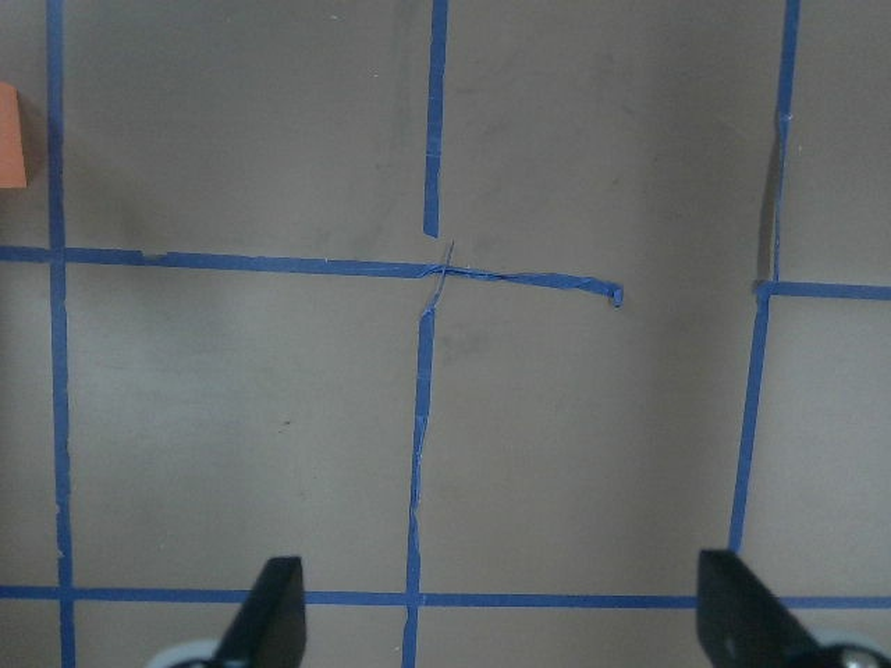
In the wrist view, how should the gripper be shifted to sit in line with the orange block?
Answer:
Left by 287 mm, up by 163 mm.
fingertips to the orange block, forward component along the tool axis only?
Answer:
254 mm.
